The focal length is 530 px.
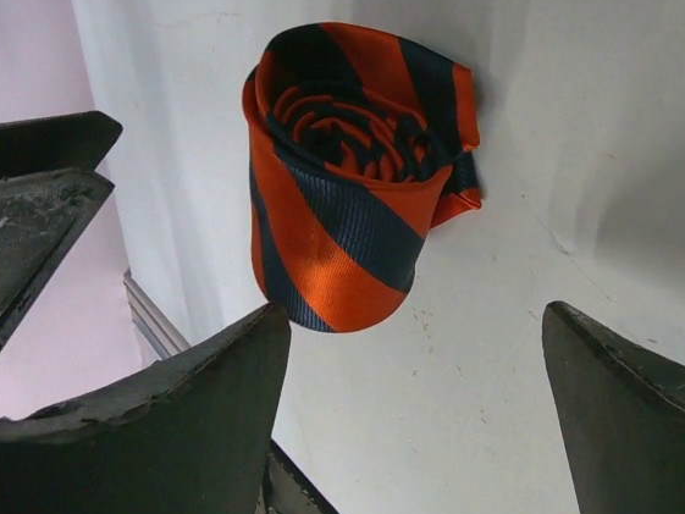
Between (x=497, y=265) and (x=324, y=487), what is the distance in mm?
257

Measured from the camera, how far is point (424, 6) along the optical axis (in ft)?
0.57

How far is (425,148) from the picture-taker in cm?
17.3

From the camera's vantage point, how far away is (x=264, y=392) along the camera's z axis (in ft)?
0.43

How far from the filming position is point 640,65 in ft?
0.39

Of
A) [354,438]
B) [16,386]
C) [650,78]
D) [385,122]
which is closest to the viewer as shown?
[650,78]

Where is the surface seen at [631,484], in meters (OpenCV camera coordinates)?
(0.049, 0.038, 0.082)

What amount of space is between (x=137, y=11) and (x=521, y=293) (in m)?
0.38

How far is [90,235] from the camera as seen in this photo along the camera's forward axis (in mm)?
717

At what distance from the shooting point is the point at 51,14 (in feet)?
2.00

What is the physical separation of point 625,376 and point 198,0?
32.5 centimetres

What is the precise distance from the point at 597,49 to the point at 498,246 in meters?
0.07

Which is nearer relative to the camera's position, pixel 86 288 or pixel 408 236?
pixel 408 236

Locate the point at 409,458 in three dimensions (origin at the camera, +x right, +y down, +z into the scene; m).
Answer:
(0.035, 0.102, 0.264)

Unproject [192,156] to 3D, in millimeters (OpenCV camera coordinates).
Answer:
(-109, -75, 408)

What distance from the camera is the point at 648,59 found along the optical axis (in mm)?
117

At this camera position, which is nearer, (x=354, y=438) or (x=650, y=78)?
(x=650, y=78)

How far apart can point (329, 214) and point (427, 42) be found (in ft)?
0.25

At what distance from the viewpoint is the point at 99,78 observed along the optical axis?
57.1cm

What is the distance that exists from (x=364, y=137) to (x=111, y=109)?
0.47m

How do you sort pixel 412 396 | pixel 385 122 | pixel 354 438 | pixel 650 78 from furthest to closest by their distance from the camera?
1. pixel 354 438
2. pixel 412 396
3. pixel 385 122
4. pixel 650 78

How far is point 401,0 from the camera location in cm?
18.3

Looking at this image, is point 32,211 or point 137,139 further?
point 137,139
